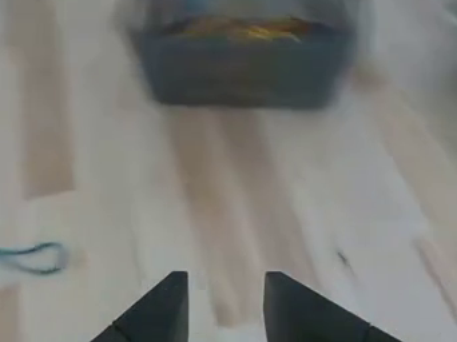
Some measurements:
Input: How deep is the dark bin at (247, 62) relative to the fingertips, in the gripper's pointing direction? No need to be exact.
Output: 27 cm
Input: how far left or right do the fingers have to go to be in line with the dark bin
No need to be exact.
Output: Right 4 cm
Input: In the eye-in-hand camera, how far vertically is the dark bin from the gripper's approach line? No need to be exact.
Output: Up 5 cm
